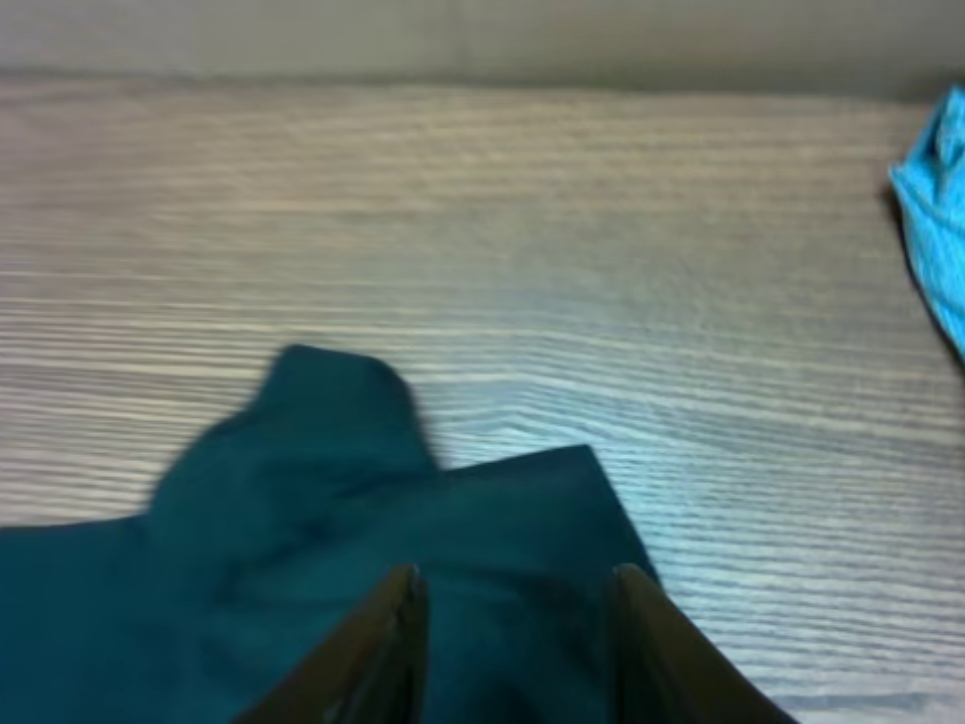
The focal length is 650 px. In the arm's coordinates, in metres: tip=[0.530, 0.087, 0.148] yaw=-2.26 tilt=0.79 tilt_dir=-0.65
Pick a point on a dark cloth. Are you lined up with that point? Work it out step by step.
Dark cloth: at (143, 616)
Going straight down, the gripper lands at: (527, 601)
Gap right in the image: about -0.142 m
Gap up in the image: about -0.007 m
Image right, in the arm's axes = (cos(yaw), sin(yaw)) = (cos(-2.26), sin(-2.26)) = (-0.636, -0.772)
Image up, in the arm's axes = (-sin(yaw), cos(yaw)) = (0.772, -0.636)
Move = gap right * image right + gap up * image up = -0.142 * (-0.636, -0.772) + (-0.007) * (0.772, -0.636) = (0.085, 0.114) m
Target = tip + move = (0.530, 0.087) + (0.085, 0.114) = (0.615, 0.201) m
Distance to move = sqrt(0.085^2 + 0.114^2) = 0.142 m
Lined up (within 0.02 m)? 0.142 >= 0.02, so no
